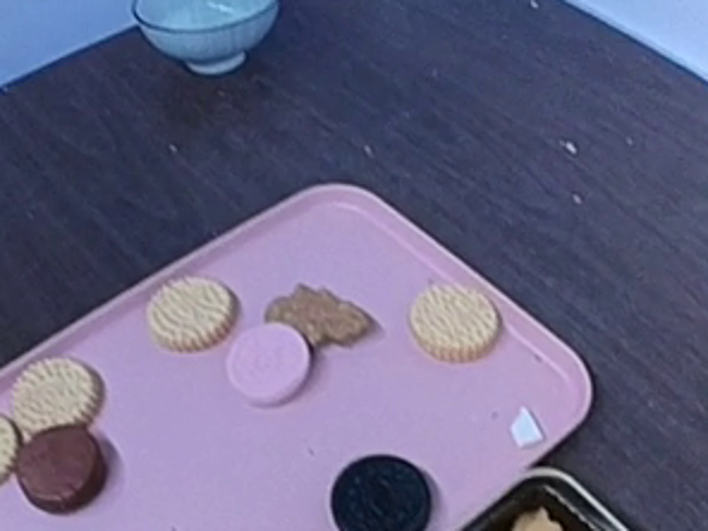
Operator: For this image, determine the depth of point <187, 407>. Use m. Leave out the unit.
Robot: 0.403
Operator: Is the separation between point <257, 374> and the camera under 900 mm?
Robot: yes
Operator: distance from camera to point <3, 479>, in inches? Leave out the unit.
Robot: 14.6
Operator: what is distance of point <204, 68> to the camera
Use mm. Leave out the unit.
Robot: 612
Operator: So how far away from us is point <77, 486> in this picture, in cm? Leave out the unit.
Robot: 35.4
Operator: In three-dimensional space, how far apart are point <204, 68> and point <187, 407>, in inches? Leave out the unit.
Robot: 12.2
